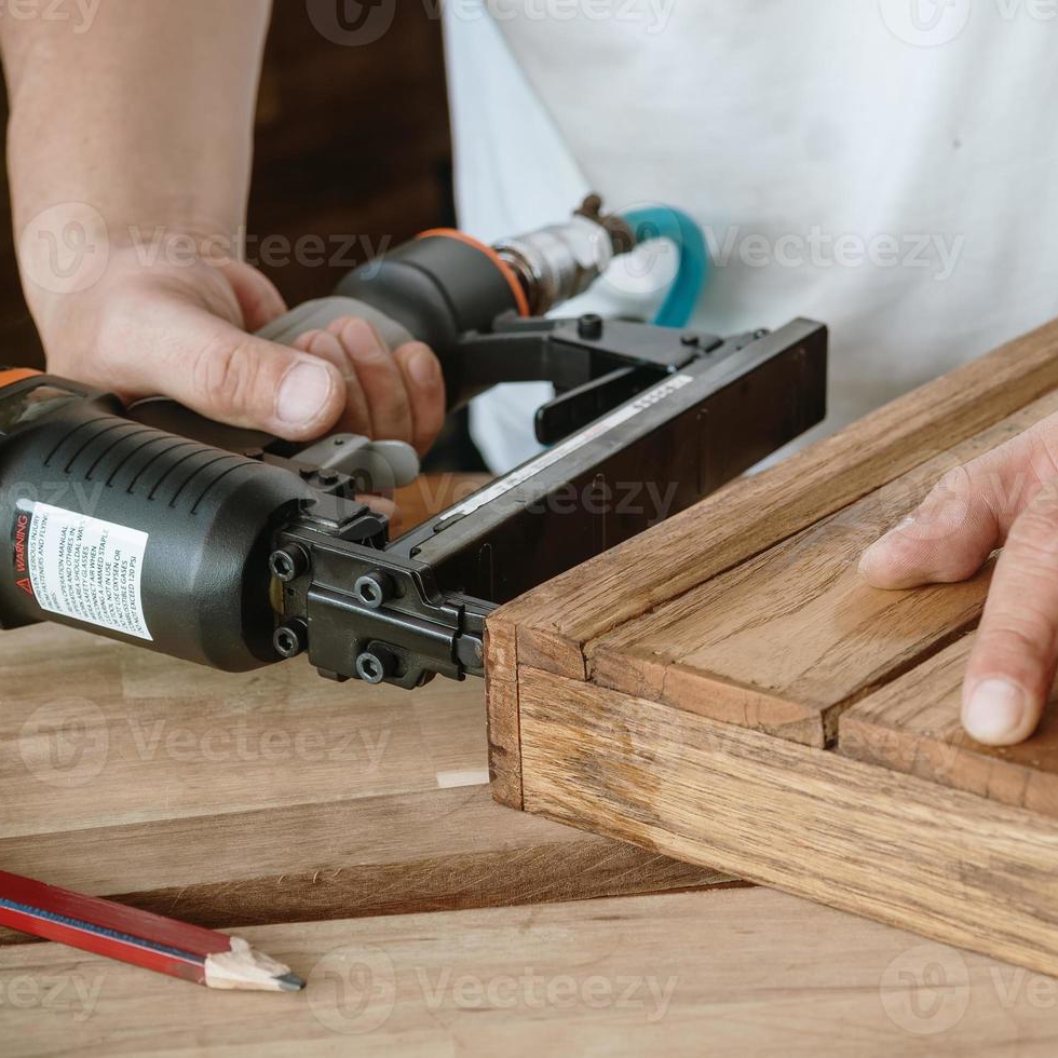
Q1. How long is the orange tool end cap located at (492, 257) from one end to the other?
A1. ~1.7 inches

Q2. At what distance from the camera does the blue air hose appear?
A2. ~37.0 inches

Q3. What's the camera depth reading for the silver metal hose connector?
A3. ~34.5 inches

